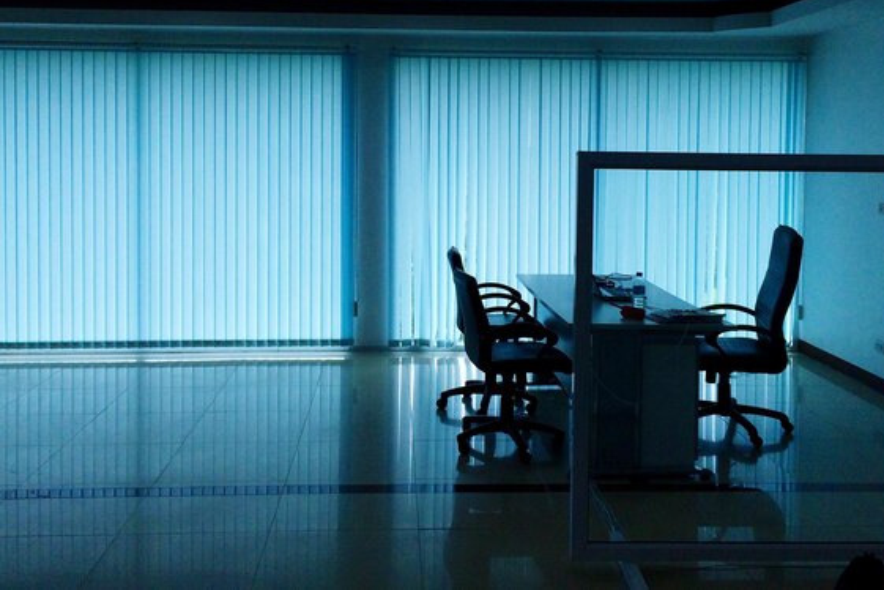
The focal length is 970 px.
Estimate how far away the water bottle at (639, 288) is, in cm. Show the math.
Edges: (638, 271), (638, 308)
Physical size ≈ 22.0 cm
Size in the image = 308 - 271 = 37 px
Distance from the camera = focal length · physical size / size in the image = 970 · 22.0 / 37 = 576.8 cm
